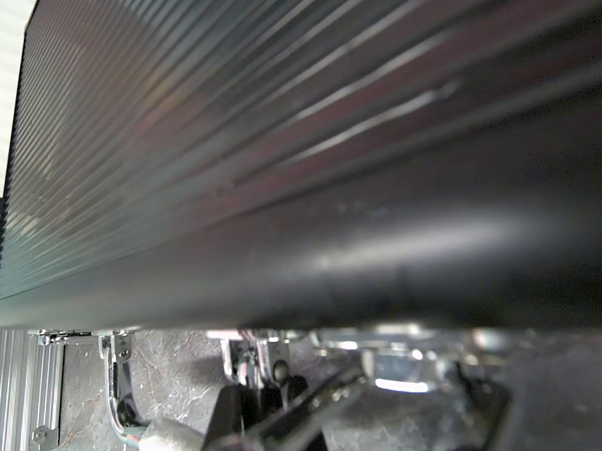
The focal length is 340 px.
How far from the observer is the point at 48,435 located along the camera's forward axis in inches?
10.81

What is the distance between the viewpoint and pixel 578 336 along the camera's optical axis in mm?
81

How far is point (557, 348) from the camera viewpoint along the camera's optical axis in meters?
0.083

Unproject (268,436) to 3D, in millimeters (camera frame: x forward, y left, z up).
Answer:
(74, 8, -42)

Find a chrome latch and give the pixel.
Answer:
[263,360]

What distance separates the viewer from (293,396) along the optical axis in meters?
0.097

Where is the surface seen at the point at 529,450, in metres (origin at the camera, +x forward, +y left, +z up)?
(0.084, -0.050, -0.047)

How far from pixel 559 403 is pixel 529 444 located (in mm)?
11

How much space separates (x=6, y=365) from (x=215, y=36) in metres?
0.331

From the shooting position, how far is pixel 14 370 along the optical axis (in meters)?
0.260

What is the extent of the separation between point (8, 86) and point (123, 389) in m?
0.393

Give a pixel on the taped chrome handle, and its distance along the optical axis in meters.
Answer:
[166, 445], 0.108 meters

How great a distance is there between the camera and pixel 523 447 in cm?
8.5

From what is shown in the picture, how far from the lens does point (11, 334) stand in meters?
0.262

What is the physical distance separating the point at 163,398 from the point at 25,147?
147 millimetres

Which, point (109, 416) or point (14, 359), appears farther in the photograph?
point (14, 359)

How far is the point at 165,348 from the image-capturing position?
7.26 inches

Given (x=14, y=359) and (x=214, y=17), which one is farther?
(x=14, y=359)

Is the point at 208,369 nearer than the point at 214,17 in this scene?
No
